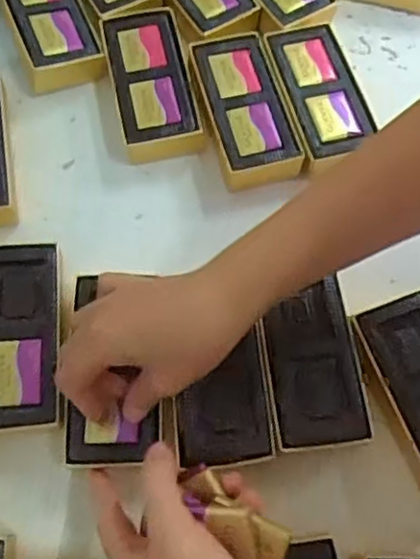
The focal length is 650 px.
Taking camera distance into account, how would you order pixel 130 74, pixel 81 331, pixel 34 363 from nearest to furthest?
pixel 81 331, pixel 34 363, pixel 130 74

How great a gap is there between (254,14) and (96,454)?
0.339 m

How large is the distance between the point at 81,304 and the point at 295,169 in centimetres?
17.8

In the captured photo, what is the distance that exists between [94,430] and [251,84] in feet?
0.870

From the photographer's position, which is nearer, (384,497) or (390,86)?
(384,497)

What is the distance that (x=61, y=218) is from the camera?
460 mm

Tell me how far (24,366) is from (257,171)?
8.10 inches

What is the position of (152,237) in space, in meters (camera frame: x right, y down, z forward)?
(-0.041, -0.030, 0.462)

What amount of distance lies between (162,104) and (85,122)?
68 millimetres

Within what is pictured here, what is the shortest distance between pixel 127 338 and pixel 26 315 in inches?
4.07

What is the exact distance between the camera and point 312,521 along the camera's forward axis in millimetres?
413

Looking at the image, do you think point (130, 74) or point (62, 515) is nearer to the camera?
point (62, 515)

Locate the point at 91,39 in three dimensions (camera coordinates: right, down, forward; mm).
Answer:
(-89, -181, 476)

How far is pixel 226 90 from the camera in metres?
0.472

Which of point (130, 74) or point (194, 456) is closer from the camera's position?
point (194, 456)

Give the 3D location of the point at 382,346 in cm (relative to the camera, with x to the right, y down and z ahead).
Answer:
(10.6, 4.0, 41.7)

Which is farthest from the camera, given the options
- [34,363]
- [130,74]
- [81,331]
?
[130,74]

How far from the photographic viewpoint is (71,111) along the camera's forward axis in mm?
489

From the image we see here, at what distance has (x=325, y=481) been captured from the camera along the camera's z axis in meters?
0.421

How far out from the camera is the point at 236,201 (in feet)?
1.537

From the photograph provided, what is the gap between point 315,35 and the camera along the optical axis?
0.490 m

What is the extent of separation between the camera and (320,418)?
40.0 centimetres

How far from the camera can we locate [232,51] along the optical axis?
48.2 cm
